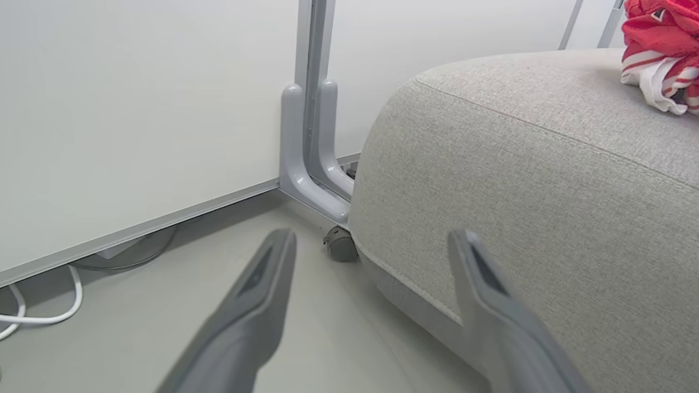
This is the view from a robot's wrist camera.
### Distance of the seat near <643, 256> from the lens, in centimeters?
27.4 cm

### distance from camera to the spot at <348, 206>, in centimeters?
70.1 cm

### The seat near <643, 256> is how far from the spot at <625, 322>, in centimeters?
5.6 cm

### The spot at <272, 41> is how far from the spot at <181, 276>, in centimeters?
36.5 cm

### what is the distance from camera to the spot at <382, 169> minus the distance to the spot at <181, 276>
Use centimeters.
-15.0 cm

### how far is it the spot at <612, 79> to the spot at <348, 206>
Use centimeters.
43.3 cm

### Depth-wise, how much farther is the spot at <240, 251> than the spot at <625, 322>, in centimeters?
37.7 cm

